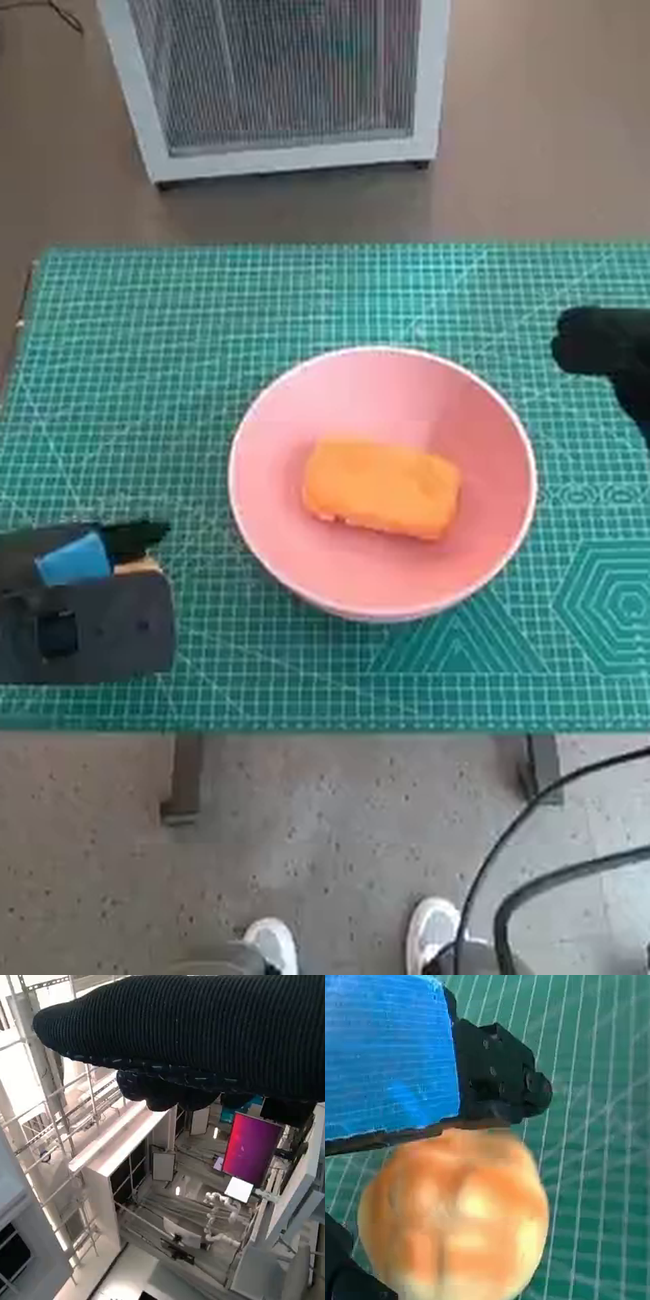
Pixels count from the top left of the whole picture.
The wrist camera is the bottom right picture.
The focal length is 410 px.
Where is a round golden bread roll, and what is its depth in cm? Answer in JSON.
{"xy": [451, 1224], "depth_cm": 13.3}
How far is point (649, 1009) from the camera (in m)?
0.223
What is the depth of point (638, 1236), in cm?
16.6
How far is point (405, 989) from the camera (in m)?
0.073
